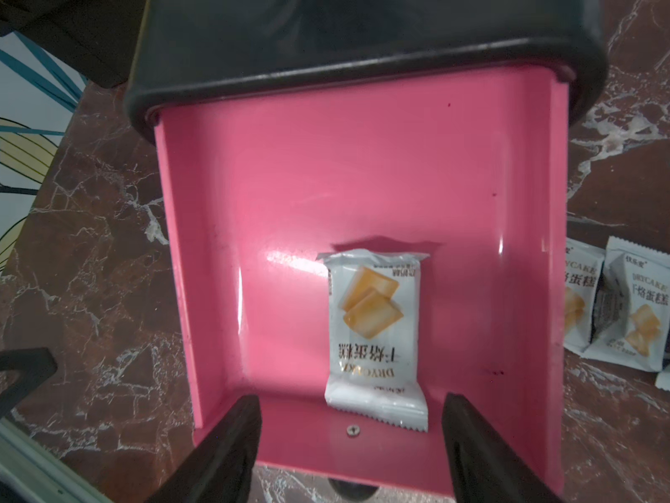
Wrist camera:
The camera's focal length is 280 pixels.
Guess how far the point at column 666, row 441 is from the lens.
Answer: 183 millimeters, roughly.
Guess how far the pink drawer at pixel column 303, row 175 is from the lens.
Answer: 154 millimeters, roughly.
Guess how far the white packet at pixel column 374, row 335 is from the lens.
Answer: 138 millimeters, roughly.
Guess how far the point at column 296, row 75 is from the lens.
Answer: 100 millimeters, roughly.
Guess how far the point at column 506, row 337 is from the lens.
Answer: 130 millimeters, roughly.
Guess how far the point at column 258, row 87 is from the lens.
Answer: 106 millimeters, roughly.
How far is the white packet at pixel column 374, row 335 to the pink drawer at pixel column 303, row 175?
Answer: Just about 87 millimeters.
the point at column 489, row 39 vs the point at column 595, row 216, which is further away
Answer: The point at column 595, row 216 sits farther back.
